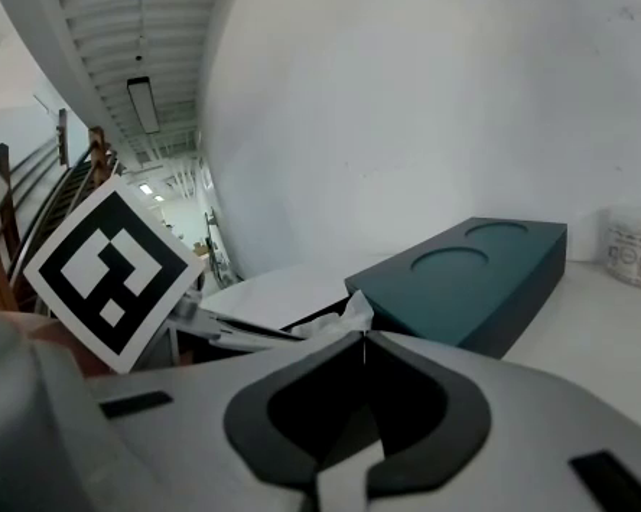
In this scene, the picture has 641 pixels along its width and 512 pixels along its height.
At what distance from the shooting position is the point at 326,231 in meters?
0.689

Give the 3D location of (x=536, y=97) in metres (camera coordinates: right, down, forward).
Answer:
(0.257, -0.188, 0.140)

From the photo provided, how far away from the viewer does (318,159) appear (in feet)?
1.884

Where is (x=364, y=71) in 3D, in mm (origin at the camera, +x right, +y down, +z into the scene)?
(73, -362, 331)

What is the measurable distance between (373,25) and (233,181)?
1478 millimetres

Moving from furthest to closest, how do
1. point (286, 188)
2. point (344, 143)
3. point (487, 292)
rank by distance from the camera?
point (286, 188), point (344, 143), point (487, 292)

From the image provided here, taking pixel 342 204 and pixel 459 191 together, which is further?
pixel 342 204

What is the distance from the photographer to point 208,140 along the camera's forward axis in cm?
198.3

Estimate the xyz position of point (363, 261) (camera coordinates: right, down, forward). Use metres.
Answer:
(0.101, 0.015, 0.518)

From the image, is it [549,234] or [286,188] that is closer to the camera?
[549,234]

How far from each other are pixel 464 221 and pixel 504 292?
19.3 centimetres

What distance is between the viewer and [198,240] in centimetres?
390.4

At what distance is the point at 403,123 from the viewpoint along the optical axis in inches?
12.53

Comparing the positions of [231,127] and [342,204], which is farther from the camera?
[231,127]

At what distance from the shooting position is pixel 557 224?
167 mm

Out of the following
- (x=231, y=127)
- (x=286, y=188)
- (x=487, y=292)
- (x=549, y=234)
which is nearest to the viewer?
(x=487, y=292)

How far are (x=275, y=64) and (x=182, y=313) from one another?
0.813m

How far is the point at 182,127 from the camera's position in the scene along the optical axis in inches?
100.28

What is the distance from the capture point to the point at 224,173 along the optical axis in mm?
1725

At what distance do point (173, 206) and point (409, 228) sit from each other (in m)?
4.490

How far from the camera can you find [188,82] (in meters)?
1.866

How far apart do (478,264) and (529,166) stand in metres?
0.171

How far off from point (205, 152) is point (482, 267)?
9.511 feet
